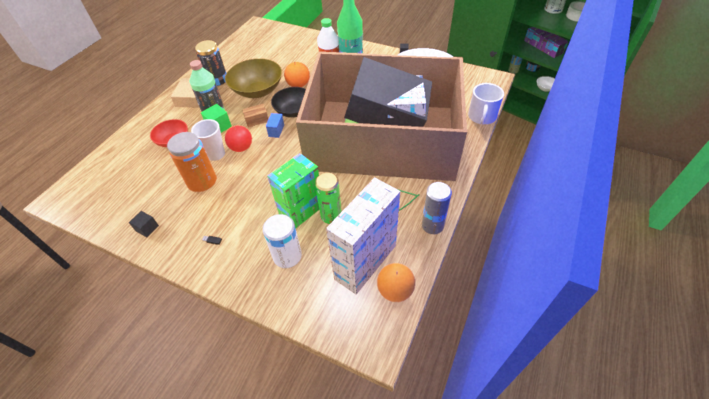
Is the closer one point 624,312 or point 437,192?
point 437,192

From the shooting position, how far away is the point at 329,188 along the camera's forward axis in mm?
900

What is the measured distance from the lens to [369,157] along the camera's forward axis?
1.044m

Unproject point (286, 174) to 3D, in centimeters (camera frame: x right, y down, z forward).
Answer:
(-15.1, -5.5, 91.0)

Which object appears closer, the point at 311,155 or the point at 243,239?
the point at 243,239

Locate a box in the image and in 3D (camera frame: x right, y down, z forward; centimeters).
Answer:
[364,234], at (1.8, 6.4, 75.3)

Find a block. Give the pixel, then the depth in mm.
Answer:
(255,115), 1210 mm

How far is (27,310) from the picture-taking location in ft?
5.592

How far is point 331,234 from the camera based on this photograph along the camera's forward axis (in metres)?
0.756

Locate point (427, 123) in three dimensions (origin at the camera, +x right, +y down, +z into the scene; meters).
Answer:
(0.214, -0.221, 1.211)

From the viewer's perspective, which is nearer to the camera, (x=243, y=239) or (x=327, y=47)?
(x=243, y=239)

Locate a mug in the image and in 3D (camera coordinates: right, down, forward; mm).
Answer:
(483, 108), at (362, -257, 1163)

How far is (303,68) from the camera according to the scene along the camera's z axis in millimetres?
1297

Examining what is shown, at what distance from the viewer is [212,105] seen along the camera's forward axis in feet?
4.037

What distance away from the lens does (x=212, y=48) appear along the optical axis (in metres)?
1.273

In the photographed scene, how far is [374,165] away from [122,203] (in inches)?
25.95

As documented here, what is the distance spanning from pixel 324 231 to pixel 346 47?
605 mm

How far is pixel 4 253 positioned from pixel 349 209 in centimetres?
194.6

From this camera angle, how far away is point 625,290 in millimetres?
1668

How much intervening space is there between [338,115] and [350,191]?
0.302m
